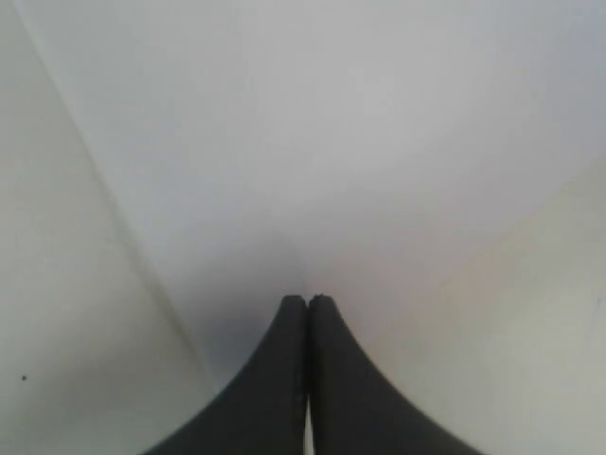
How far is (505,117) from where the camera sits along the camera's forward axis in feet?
0.615

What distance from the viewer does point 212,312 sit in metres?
0.118

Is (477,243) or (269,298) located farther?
(477,243)

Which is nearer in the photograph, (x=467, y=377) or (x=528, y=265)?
(x=467, y=377)

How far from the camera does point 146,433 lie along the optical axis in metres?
0.105

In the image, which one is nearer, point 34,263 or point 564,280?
point 34,263

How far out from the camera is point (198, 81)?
12.9cm

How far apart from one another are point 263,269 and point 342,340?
41mm

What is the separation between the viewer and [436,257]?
0.515 feet

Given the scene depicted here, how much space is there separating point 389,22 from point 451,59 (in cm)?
2.9

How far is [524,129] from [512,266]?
58mm

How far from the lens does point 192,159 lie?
124 millimetres

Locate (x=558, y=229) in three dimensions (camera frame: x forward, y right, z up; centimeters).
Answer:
(19.0, 10.4, -0.9)

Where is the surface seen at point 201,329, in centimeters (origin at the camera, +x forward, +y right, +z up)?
(11.6, -2.5, -3.0)

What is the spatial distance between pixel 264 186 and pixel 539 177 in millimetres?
122

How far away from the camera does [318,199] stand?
14.0 cm

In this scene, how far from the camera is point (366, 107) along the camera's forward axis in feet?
0.510

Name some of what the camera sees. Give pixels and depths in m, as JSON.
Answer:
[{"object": "paper", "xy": [313, 142], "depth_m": 0.143}]
